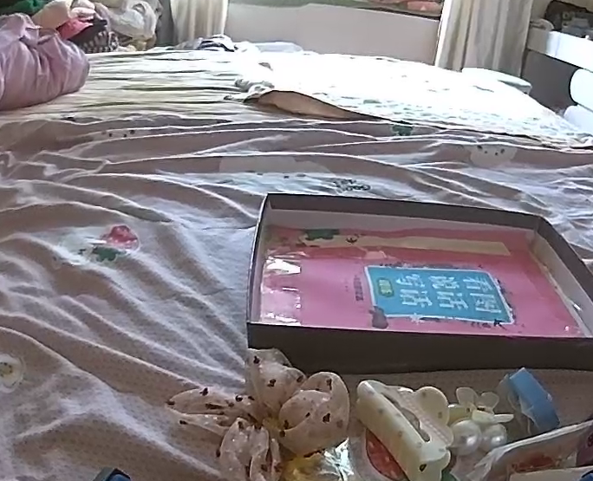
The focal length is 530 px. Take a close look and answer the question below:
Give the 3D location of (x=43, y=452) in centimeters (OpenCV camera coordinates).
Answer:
(-14.8, 11.4, 26.5)

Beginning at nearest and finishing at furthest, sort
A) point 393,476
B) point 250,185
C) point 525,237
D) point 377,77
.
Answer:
point 393,476 < point 525,237 < point 250,185 < point 377,77

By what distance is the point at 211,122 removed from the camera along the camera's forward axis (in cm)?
87.0

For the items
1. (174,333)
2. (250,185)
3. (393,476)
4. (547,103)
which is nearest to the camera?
(393,476)

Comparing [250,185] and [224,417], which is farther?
[250,185]

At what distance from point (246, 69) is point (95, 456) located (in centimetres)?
135.9

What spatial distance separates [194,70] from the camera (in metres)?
1.47

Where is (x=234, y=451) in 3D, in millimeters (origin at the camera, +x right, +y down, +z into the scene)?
(-33, 104, 252)

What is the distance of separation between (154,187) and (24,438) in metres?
0.40

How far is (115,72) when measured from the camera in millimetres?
1462

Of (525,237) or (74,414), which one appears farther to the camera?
(525,237)

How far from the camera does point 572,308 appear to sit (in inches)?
17.77

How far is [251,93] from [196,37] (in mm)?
1872

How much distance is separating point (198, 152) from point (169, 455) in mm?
556

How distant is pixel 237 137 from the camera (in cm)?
80.8

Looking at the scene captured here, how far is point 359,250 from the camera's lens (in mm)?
520

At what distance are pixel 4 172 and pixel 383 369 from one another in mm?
615

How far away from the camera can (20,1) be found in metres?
1.84

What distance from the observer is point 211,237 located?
53.1cm

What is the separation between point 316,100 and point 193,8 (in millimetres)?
2027

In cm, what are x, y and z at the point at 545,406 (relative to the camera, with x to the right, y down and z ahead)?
(15.2, 9.8, 28.9)

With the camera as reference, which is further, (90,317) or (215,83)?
(215,83)

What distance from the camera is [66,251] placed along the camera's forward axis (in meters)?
0.48
